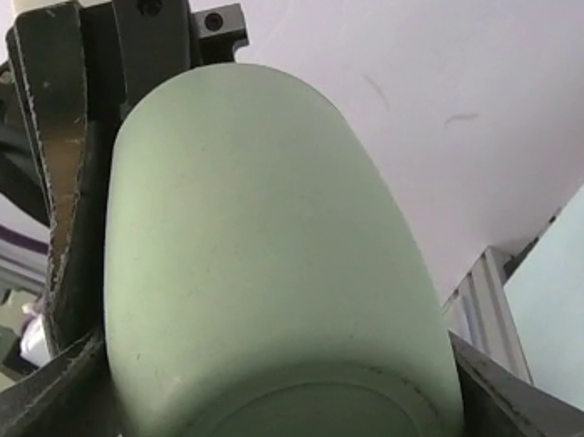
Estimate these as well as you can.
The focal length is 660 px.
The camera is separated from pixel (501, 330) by 66 centimeters.
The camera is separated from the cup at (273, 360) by 9 centimeters.
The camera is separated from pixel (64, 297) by 14 centimeters.
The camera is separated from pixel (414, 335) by 10 centimeters.
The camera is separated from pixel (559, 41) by 65 centimeters.
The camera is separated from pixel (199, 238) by 11 centimeters.
